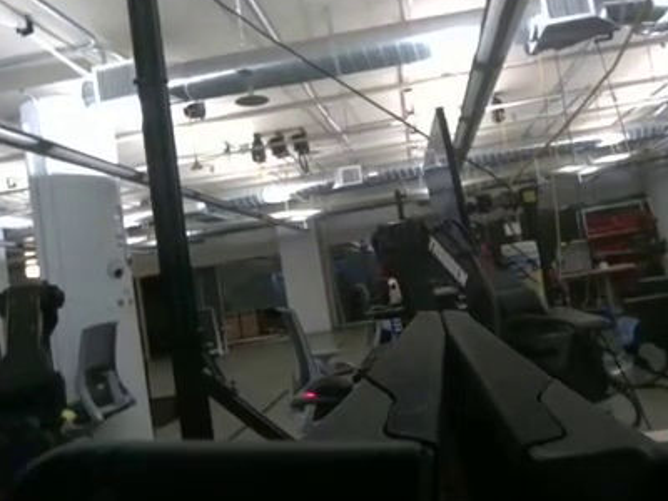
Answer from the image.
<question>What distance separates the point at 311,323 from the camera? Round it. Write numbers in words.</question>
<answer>four hundred sixty-two centimetres</answer>
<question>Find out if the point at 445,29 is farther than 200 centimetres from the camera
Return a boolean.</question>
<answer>true</answer>
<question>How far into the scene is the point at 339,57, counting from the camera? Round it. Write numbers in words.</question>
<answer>three hundred thirty-three centimetres</answer>
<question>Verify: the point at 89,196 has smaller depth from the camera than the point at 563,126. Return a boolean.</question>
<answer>true</answer>
